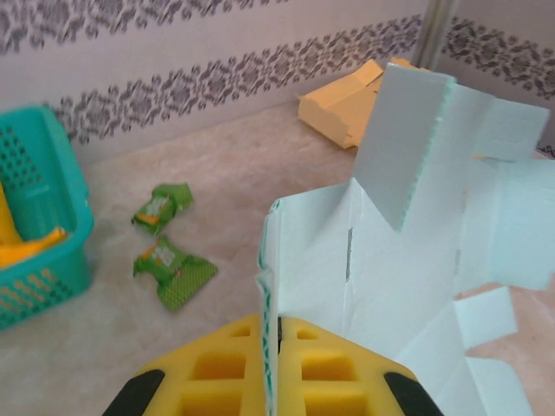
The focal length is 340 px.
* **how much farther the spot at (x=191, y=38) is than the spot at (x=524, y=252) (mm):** 262
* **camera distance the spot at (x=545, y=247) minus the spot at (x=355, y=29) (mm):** -393
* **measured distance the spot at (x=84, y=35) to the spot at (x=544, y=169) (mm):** 471
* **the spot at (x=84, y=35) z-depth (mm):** 402
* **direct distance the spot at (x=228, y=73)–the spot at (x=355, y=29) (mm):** 249
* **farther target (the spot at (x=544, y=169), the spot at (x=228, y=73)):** spot at (x=228, y=73)
